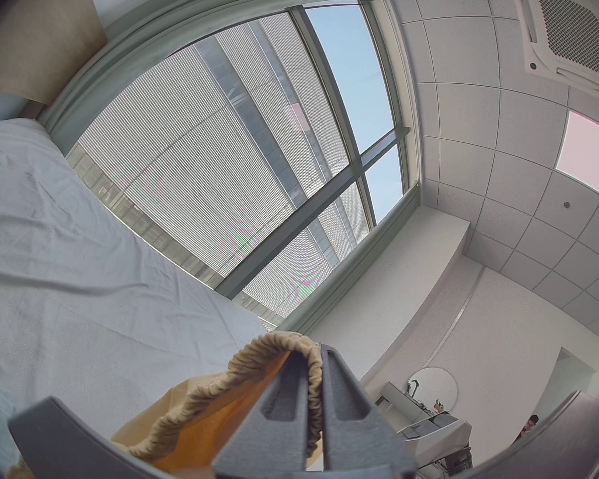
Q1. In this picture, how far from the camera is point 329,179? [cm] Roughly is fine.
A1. 170 cm.

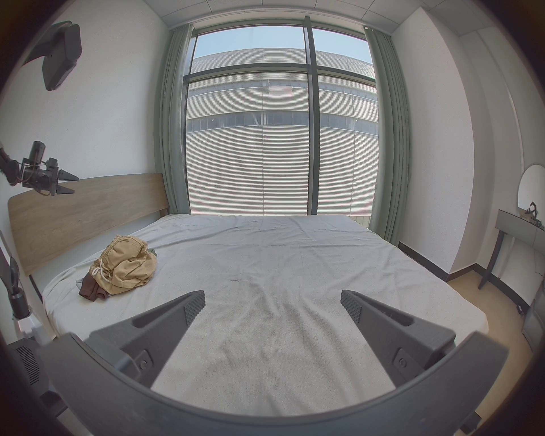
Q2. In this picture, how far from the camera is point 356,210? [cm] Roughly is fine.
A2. 149 cm.

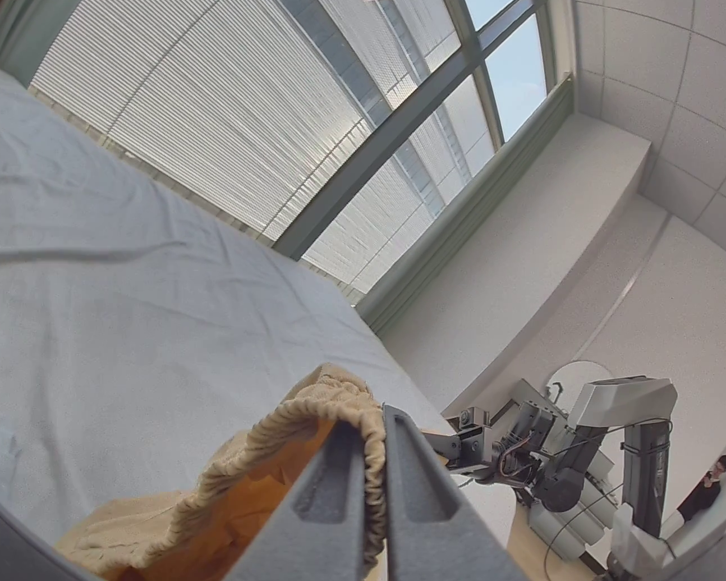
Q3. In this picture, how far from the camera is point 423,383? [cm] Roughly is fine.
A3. 204 cm.

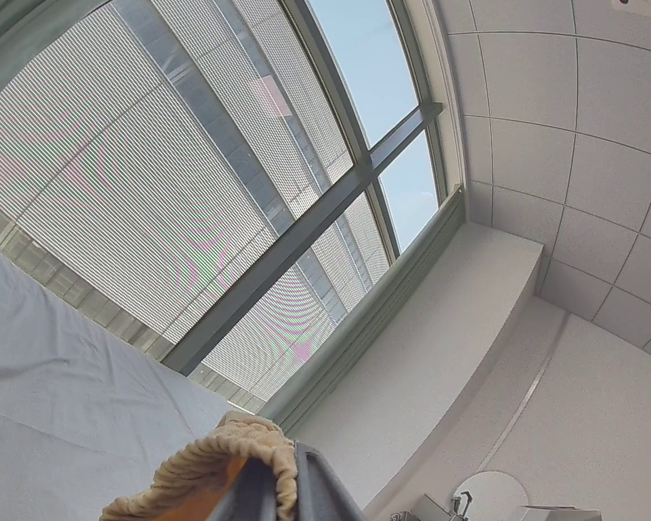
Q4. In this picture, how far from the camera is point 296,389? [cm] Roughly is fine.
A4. 179 cm.

